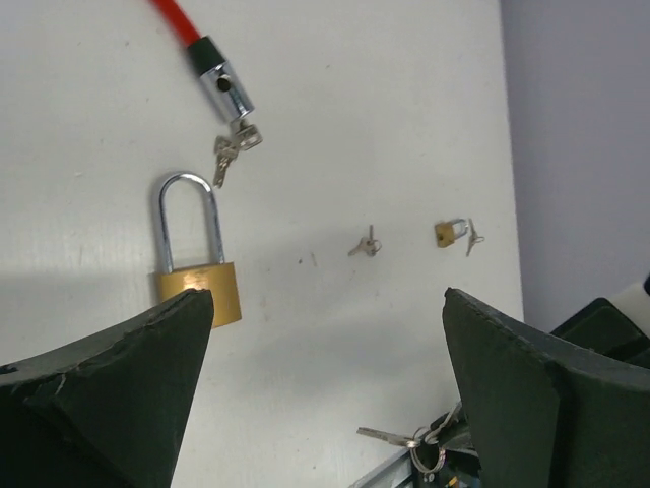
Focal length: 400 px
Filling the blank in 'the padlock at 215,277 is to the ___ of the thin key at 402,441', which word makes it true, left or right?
left
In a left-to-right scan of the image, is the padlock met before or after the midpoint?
before
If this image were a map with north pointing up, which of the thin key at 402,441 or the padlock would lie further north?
the padlock
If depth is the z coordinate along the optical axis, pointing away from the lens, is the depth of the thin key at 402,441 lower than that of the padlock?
no
